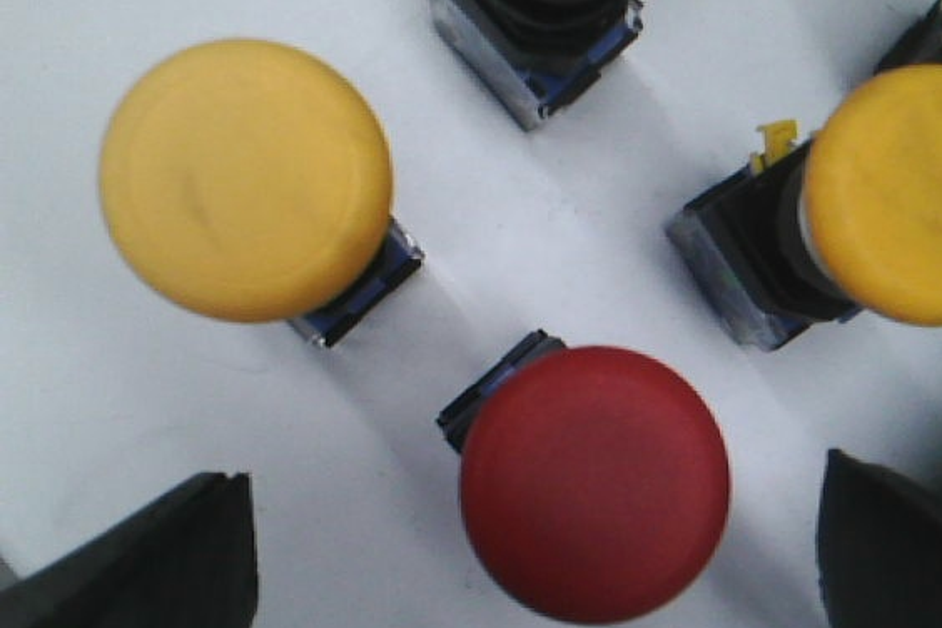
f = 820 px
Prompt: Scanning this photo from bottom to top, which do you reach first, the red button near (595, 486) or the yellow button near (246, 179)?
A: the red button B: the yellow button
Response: A

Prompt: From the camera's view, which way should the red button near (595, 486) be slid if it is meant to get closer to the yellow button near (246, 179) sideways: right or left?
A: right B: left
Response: B

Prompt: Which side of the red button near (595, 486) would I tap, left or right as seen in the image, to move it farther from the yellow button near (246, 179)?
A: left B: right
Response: A

